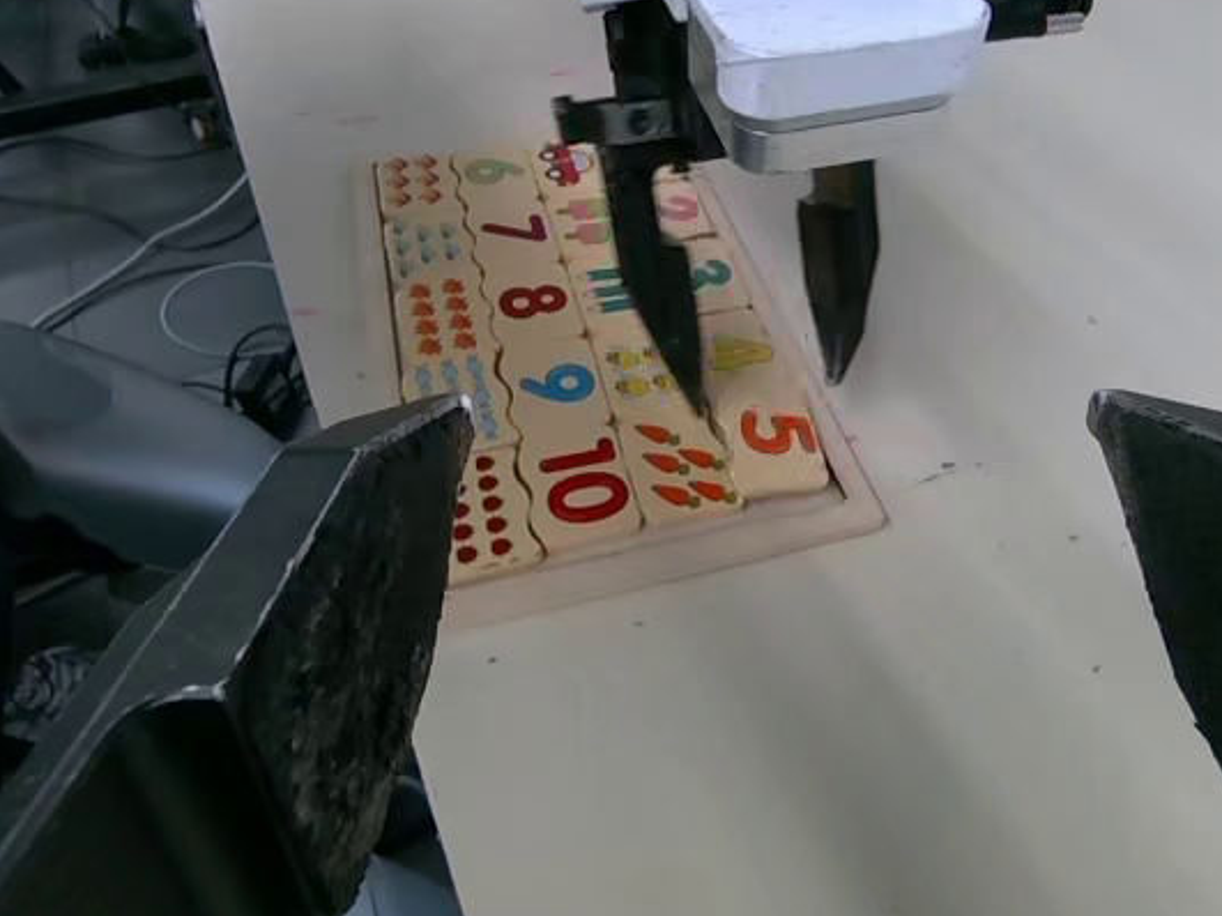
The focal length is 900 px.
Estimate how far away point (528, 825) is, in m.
0.185
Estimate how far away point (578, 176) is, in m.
0.334
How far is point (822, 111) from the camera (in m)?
0.148
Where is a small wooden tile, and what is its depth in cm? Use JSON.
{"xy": [576, 479], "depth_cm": 24.0}
